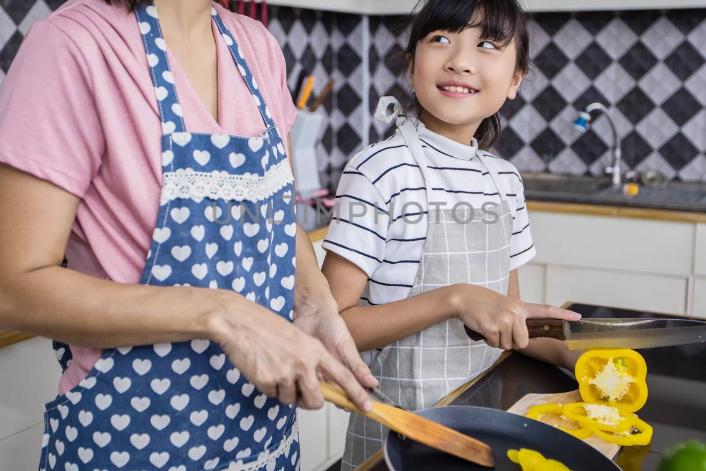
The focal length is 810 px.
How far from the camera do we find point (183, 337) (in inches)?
31.3

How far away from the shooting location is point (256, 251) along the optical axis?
3.10 feet

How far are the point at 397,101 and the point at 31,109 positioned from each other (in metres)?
0.70

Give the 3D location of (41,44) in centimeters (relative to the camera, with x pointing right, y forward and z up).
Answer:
(-31, 81, 19)

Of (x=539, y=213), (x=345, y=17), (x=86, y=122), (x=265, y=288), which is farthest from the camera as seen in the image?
(x=345, y=17)

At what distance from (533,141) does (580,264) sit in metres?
0.68

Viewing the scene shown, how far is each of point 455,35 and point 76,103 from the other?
620 millimetres

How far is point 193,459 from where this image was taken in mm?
917

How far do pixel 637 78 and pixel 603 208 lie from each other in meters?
0.65

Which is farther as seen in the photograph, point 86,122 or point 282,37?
point 282,37

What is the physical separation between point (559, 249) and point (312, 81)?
41.0 inches

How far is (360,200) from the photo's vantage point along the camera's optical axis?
1168 millimetres

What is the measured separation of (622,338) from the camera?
3.32ft

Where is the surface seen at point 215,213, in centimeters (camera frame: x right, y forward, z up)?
(-15, 90, 2)

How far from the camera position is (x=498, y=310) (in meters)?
1.00

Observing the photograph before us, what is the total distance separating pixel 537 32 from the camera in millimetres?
2966

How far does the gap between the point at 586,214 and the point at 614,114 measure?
594mm

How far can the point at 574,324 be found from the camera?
39.2 inches

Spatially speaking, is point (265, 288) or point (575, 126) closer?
point (265, 288)

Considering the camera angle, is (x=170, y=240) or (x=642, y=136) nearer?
(x=170, y=240)

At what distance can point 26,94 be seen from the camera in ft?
2.58

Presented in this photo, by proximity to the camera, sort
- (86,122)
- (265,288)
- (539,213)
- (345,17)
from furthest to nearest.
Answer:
(345,17) → (539,213) → (265,288) → (86,122)

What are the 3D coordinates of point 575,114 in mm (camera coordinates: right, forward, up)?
(816, 2966, 446)
